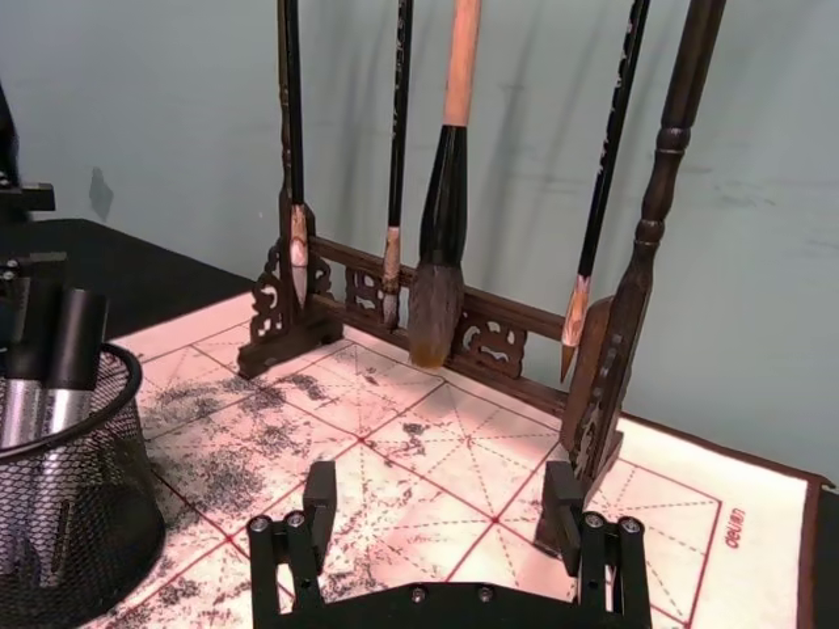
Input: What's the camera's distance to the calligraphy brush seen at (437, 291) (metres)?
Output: ~0.29 m.
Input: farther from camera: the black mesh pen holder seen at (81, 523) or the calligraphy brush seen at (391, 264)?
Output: The calligraphy brush.
